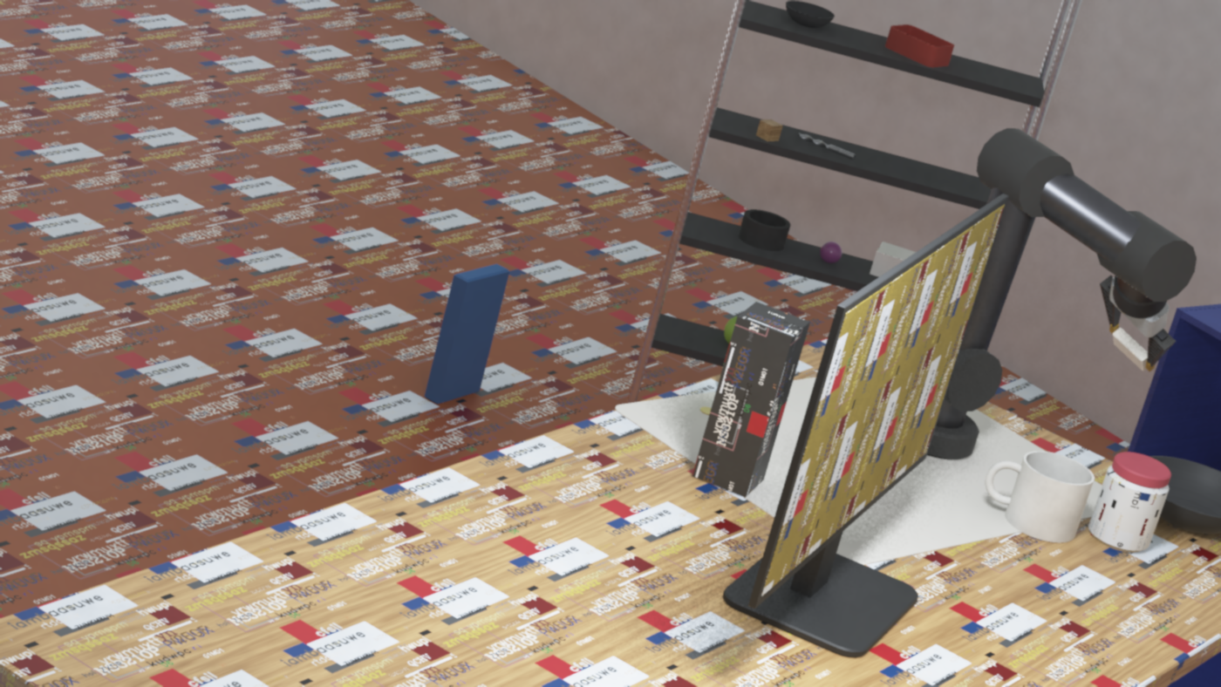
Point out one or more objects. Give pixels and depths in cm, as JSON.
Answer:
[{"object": "box", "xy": [750, 398], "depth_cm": 338.6}, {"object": "jar", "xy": [1130, 502], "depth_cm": 352.5}]

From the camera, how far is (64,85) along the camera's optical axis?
695.4 cm

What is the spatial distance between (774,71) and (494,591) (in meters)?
4.353

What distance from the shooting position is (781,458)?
355.7 cm

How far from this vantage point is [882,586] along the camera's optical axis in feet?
10.721

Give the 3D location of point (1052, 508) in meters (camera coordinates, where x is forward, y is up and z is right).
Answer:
(3.508, -0.199, 0.533)

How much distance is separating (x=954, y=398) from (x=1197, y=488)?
0.363 metres

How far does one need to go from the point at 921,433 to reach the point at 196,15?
4.710m

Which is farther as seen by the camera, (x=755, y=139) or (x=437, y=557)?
(x=755, y=139)

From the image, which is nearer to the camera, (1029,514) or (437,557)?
(437,557)

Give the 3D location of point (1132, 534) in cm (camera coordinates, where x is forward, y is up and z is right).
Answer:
(354.0, -23.3, 63.6)

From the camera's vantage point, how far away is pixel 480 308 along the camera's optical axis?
18.807 ft

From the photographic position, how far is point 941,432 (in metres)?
3.668

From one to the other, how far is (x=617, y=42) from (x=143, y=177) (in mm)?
1642

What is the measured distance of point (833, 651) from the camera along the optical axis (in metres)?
3.105

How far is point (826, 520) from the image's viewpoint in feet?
10.110

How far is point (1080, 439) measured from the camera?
644.8cm

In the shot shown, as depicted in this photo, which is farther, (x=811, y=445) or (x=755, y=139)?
(x=755, y=139)
